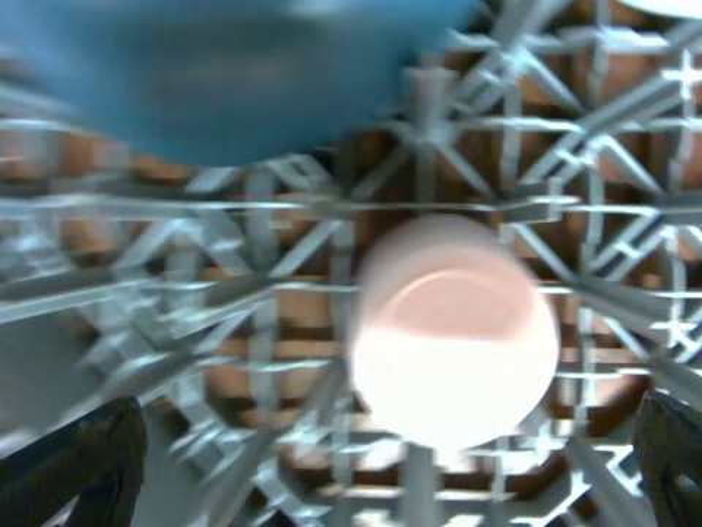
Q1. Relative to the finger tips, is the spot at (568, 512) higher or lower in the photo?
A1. lower

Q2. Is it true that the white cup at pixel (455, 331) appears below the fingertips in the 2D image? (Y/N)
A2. N

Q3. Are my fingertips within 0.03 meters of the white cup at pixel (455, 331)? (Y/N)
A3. N

